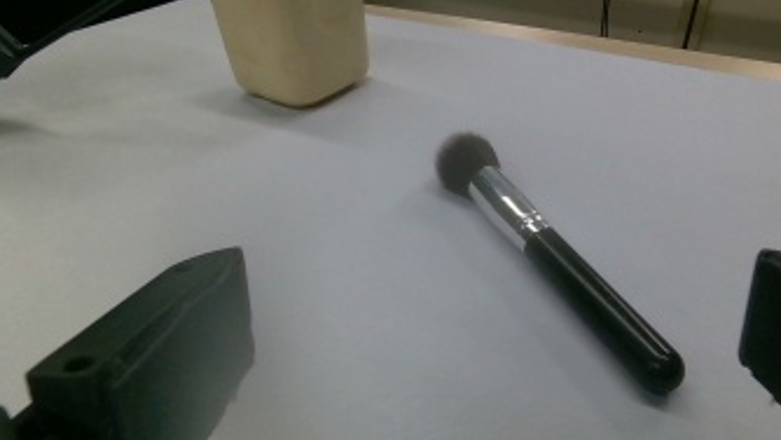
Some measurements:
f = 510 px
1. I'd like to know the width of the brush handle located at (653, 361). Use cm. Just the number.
1.5
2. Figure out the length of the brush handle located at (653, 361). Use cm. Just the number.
8.0
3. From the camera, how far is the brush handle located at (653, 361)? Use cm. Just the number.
16.6
